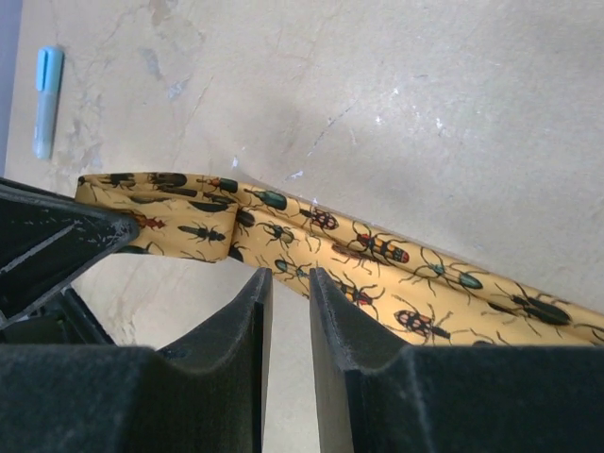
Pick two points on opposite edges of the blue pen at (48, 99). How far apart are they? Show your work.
Physical size ≈ 12.0 cm
Opposite edges: (45, 159), (51, 46)
Size in the image = √((51 − 45)² + (159 − 46)²) = 113 px
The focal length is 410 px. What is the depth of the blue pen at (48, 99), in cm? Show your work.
Depth = focal length × physical size / size in the image = 410 × 12.0 / 113 = 43.5 cm
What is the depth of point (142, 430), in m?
0.037
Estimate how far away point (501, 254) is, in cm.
17.8
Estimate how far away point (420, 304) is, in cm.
19.4
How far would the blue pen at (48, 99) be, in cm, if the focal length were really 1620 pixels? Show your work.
Depth = focal length × physical size / size in the image = 1620 × 12.0 / 113 = 172.0 cm
